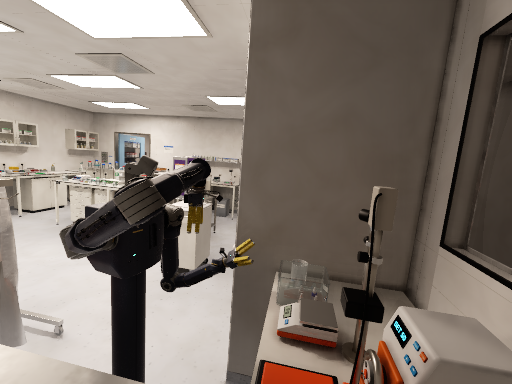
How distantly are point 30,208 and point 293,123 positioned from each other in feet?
21.982

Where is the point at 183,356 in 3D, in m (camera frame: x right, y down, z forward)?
(-0.584, 1.326, 1.889)

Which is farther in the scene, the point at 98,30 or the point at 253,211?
the point at 98,30

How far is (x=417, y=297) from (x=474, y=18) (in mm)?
1358

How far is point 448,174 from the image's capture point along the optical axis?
3.631ft

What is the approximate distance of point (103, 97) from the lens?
16.603ft

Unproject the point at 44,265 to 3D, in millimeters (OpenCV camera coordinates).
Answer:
(-2824, 981, 3131)

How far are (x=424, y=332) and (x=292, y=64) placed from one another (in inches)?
52.89

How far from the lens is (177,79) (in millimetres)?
3438

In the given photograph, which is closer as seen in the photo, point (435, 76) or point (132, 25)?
point (435, 76)

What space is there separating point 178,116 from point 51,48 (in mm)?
4177

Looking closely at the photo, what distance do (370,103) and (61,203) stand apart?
7.300 metres

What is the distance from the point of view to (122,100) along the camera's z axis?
205.80 inches

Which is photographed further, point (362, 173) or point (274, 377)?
point (362, 173)

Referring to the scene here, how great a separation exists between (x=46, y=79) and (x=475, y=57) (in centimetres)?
554.5

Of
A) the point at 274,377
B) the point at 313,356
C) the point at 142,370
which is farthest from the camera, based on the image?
the point at 142,370

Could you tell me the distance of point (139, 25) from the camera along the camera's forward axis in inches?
78.78

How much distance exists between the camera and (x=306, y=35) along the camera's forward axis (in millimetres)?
1314

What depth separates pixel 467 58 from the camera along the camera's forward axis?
1.055m

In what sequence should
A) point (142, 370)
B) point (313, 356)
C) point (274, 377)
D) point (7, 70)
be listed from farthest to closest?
point (7, 70)
point (142, 370)
point (313, 356)
point (274, 377)

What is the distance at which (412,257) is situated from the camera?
1.359 m

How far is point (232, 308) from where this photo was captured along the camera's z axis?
1613mm

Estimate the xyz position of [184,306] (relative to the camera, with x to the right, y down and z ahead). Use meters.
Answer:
(-0.765, 1.225, 2.508)
